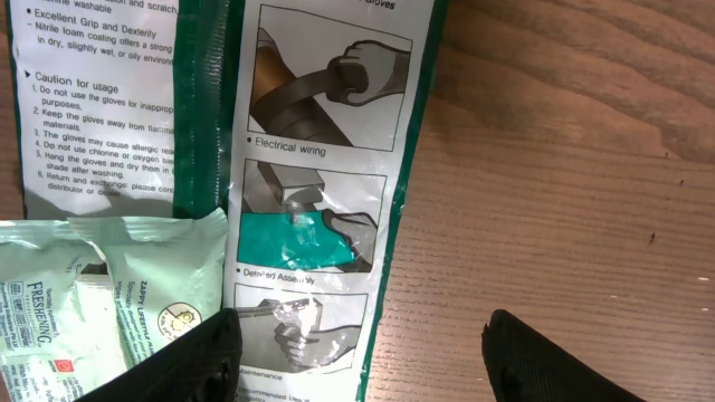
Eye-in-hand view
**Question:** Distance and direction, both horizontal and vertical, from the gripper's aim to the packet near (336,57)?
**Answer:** Left 0.7 centimeters and up 6.2 centimeters.

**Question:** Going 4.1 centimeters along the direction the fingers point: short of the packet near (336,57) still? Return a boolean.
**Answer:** True

